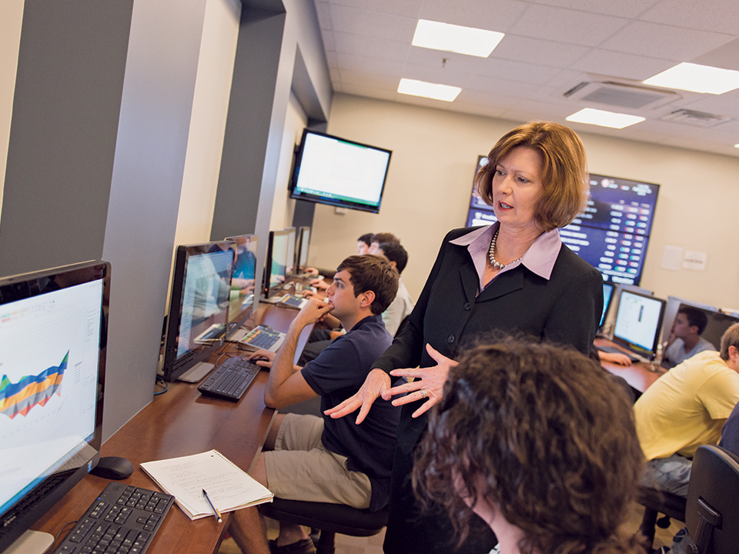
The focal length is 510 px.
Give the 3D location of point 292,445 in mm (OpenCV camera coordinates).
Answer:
(-317, 689, 2073)

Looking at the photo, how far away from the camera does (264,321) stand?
9.70ft

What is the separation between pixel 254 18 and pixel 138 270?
1.89 meters

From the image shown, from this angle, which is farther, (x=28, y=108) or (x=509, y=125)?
(x=509, y=125)

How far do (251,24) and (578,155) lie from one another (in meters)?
2.09

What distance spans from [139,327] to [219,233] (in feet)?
4.81

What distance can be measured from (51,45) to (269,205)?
198 centimetres

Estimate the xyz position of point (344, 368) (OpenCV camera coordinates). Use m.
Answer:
(-0.09, 0.32, 1.79)

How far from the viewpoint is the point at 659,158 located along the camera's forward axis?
19.2ft

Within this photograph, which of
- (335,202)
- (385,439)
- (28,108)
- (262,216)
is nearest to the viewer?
(28,108)

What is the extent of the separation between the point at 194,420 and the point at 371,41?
3.30 metres

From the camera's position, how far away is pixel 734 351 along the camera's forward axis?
249 centimetres

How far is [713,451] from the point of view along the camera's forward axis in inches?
67.5

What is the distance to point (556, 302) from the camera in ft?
4.03

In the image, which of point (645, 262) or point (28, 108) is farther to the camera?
point (645, 262)

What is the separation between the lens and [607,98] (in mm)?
4368

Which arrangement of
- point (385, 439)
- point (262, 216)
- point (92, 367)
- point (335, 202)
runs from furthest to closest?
point (335, 202), point (262, 216), point (385, 439), point (92, 367)

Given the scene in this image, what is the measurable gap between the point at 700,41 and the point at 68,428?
12.1 ft

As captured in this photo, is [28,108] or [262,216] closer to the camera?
[28,108]

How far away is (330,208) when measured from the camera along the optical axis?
229 inches

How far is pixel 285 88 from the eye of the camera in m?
2.97

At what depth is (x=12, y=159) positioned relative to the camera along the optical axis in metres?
1.14

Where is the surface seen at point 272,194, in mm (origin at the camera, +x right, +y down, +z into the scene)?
(-602, -513, 3152)
